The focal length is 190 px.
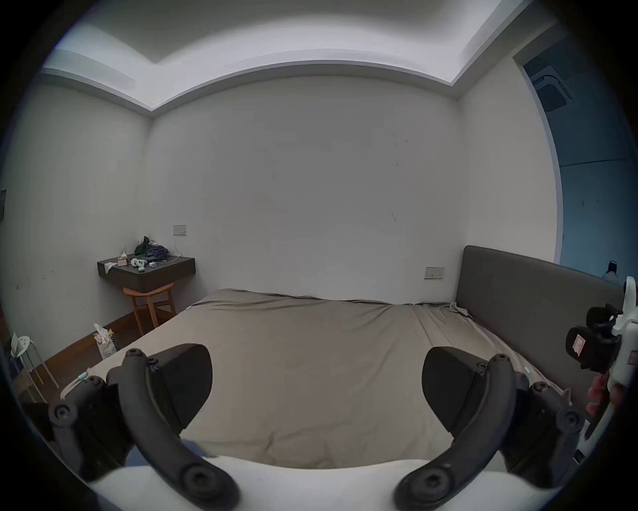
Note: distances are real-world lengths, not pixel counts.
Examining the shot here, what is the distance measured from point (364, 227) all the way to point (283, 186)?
0.653 meters

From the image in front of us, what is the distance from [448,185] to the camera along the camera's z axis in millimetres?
1197

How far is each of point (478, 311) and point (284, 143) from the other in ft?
6.124

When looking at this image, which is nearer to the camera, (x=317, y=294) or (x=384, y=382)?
(x=384, y=382)

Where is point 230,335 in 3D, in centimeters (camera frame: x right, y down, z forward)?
(-45.0, 40.2, 83.9)

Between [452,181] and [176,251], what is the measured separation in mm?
2491

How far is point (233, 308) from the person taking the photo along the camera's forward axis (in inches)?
44.55

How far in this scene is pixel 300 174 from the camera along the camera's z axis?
128.3 centimetres

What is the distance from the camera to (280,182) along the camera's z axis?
4.273ft

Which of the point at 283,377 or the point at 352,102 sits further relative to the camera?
the point at 352,102

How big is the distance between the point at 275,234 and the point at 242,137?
0.863m

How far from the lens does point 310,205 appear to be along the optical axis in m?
1.315

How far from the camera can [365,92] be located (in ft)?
3.679

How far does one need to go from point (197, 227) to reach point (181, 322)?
34.57 inches

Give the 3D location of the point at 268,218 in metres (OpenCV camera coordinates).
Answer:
(-0.373, -0.278, 1.355)

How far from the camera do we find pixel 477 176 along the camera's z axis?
1.059 m

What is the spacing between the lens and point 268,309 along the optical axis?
3.837 ft

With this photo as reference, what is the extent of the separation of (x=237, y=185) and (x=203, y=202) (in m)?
0.359

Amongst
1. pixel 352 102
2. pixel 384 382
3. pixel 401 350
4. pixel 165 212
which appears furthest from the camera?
pixel 165 212

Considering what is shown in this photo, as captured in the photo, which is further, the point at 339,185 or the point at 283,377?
the point at 339,185

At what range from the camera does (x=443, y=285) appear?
133.1cm

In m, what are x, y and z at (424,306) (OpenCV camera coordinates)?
(0.822, 0.396, 1.297)

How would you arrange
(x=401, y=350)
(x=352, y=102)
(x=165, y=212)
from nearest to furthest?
(x=401, y=350), (x=352, y=102), (x=165, y=212)
